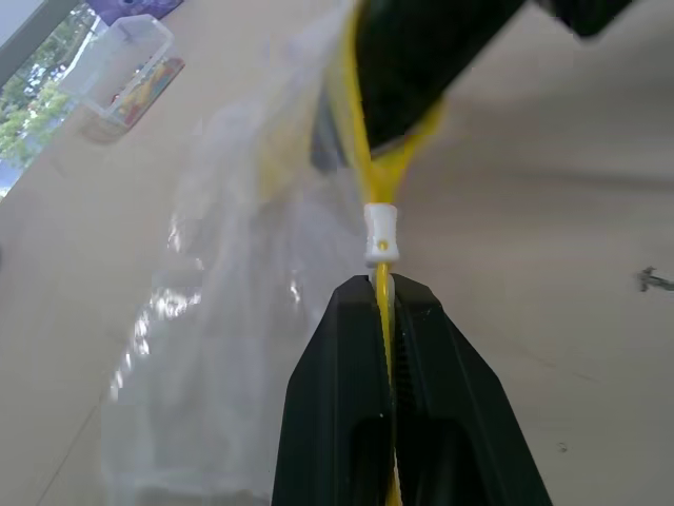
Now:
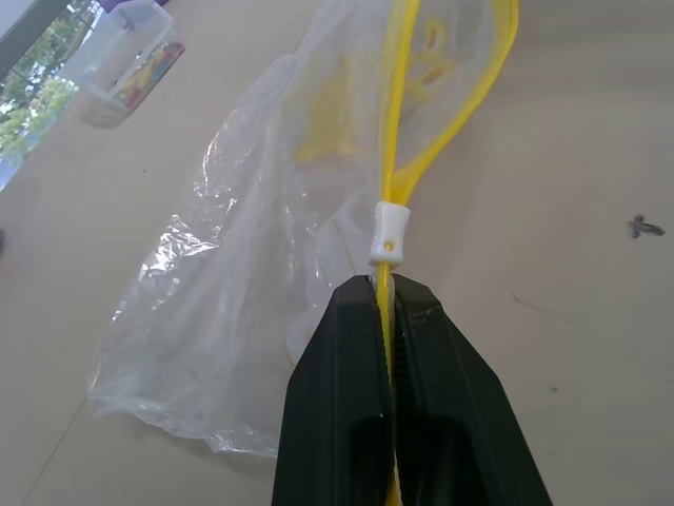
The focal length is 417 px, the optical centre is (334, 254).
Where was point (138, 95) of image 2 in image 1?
[137, 111]
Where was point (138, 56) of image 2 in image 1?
[138, 71]
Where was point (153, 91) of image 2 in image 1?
[152, 107]
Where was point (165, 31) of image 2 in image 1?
[165, 46]
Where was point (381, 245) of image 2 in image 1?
moved
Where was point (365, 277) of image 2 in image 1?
on the gripper
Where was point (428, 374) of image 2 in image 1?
on the gripper
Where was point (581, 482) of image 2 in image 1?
out of view
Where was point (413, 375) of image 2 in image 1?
on the gripper
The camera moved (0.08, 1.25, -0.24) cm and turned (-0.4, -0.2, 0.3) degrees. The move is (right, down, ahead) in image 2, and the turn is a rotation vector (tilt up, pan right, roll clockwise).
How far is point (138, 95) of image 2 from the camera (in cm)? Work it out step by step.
Match in image 1: (137, 111)
Lens distortion: small
With the camera's turn undone = (137, 111) rotated by (0.4, 0.2, -0.3) degrees = (138, 109)
Shift in y = 109 − 95 = 14 px
Pixels from centre = 109 − 254 = -145 px
Depth = (focal length × move down − pixels from centre × move ahead) ÷ shift = (417 × 1.25 − (-145) × (-0.24)) ÷ 14 = (521.25 − 34.8) ÷ 14 = 486.45 ÷ 14 = 34.7 cm
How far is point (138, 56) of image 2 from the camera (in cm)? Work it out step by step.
Match in image 1: (138, 71)
Lens distortion: small
With the camera's turn undone = (138, 71) rotated by (0.4, 0.2, -0.3) degrees = (138, 69)
Shift in y = 69 − 56 = 13 px
Pixels from centre = 69 − 254 = -185 px
Depth = (focal length × move down − pixels from centre × move ahead) ÷ shift = (417 × 1.25 − (-185) × (-0.24)) ÷ 13 = (521.25 − 44.4) ÷ 13 = 476.85 ÷ 13 = 36.7 cm
